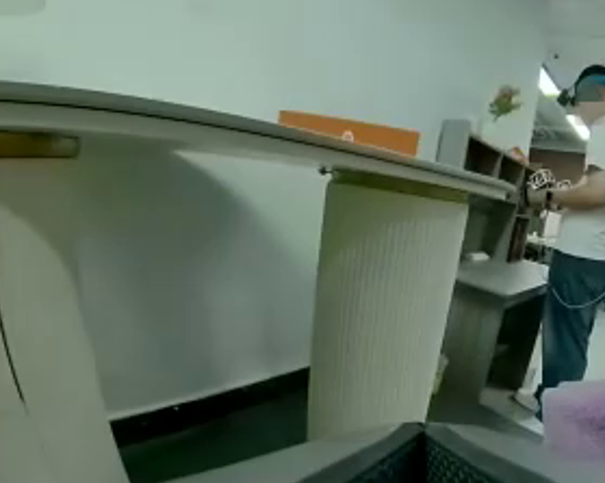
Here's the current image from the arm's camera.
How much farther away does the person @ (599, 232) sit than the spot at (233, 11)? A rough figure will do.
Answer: 5 in
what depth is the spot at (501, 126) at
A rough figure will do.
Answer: 57 in
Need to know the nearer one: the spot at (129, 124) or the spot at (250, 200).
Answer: the spot at (129, 124)
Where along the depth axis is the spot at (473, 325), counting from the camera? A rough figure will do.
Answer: 44 in
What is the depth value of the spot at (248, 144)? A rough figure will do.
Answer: 13 in
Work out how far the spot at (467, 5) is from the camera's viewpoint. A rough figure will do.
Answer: 45 in
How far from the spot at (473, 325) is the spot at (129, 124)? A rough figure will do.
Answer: 48 in
